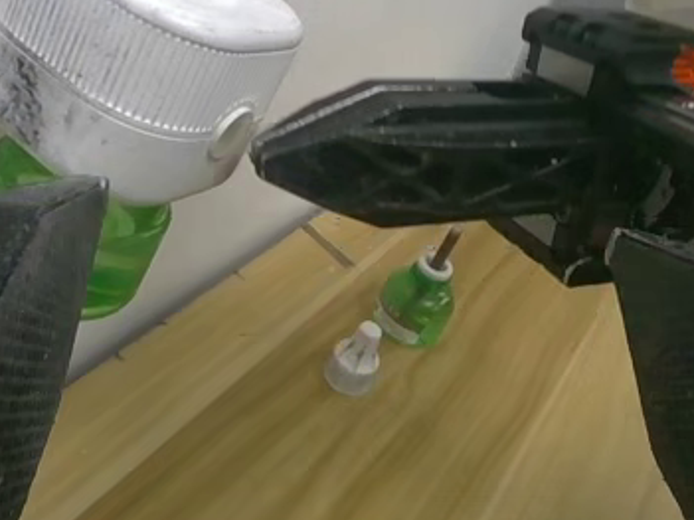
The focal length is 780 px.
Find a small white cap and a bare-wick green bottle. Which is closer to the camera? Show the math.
Small white cap: at (354, 356), depth ~ 41.8 cm
Bare-wick green bottle: at (418, 297), depth ~ 46.5 cm
Comparison: 41.8 < 46.5
Answer: small white cap
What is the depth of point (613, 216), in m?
0.175
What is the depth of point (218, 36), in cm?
14.3
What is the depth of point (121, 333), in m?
0.397
